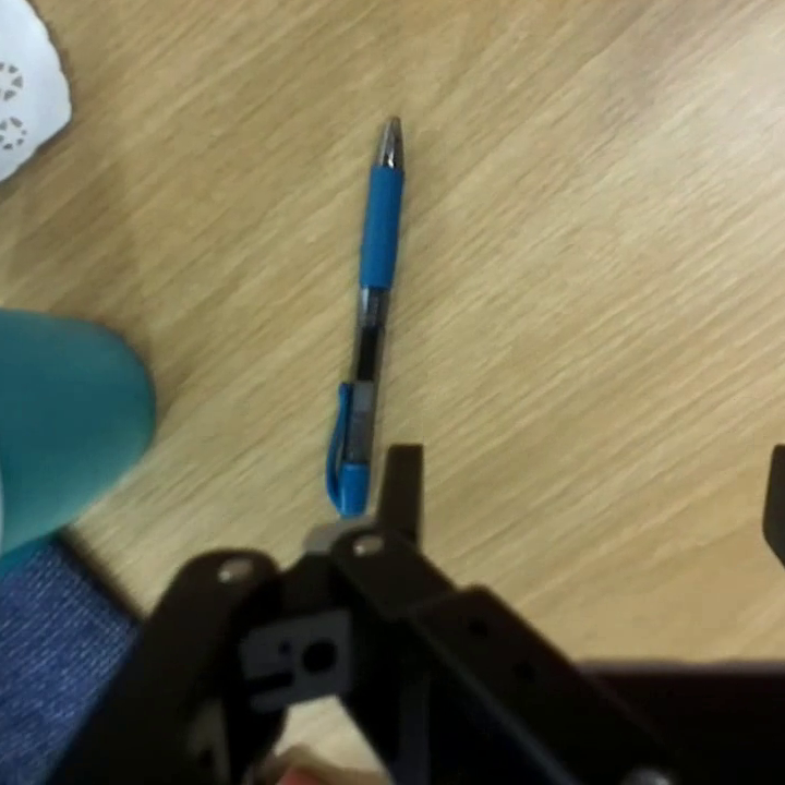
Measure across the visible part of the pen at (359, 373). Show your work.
Real size ≈ 13.2 cm
Edge pixels: (343, 516), (389, 119)
Size in pixels = sqrt((389 - 343)^2 + (516 - 119)^2) = 400 px
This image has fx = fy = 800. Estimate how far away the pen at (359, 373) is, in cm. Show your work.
Distance from the camera = focal length * real size / size in pixels = 800 * 13.2 / 400 = 26.4 cm
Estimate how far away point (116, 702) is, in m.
0.09
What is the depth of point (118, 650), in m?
0.29
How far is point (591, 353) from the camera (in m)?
0.27
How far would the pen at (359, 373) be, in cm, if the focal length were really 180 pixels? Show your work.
Distance from the camera = focal length * real size / size in pixels = 180 * 13.2 / 400 = 5.9 cm
